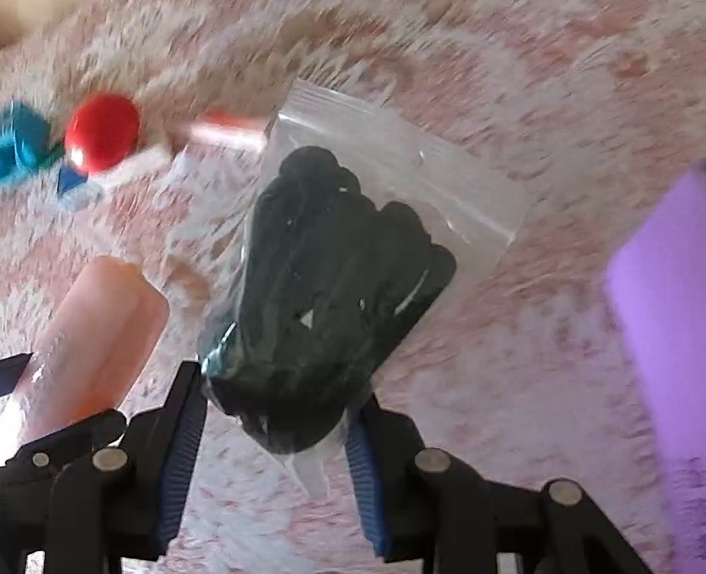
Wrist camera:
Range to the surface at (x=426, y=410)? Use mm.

Somewhere near 237 mm.

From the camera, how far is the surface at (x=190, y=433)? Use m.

It's roughly 0.093 m from the lens.

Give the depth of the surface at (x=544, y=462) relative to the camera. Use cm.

That's 21.7 cm.

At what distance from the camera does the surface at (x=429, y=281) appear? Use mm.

Its depth is about 98 mm.

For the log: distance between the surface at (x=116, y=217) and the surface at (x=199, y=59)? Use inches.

Around 6.5 in, point to point.

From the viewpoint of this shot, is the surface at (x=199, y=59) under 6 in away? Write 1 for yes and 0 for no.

0

